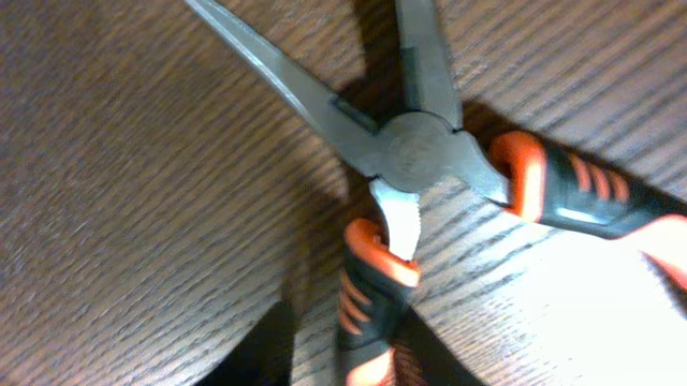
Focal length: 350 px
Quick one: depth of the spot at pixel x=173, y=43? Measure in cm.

7.4 cm

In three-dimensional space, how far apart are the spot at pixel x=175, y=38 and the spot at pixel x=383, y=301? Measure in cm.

7.2 cm

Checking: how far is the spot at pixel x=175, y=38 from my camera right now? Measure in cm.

7.4 cm

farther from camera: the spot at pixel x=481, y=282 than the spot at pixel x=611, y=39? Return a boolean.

true

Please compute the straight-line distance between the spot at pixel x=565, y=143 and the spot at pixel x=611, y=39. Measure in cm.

2.3 cm

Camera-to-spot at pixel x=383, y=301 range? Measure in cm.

7.5 cm

